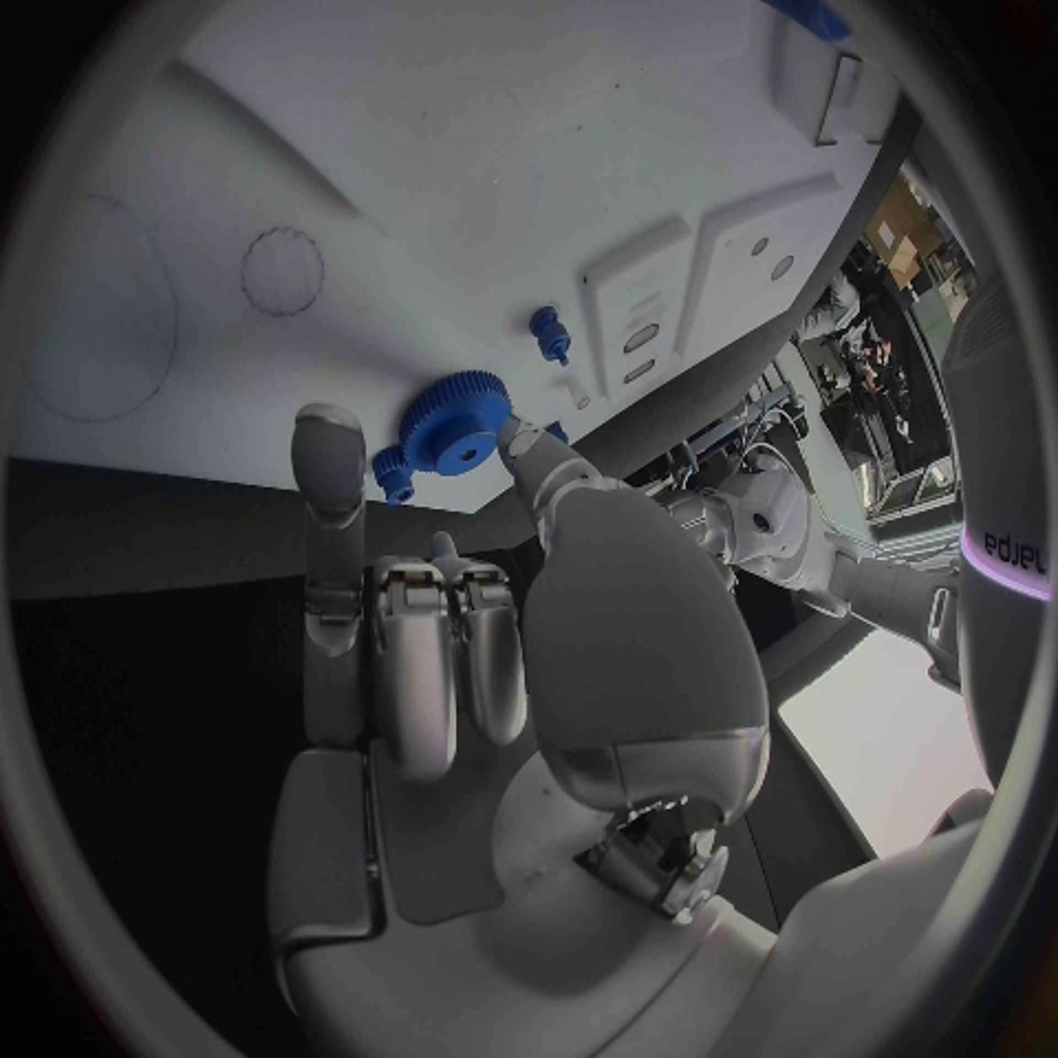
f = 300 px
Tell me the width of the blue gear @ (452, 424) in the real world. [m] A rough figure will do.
0.06 meters

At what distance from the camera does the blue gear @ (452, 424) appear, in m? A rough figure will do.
0.14 meters

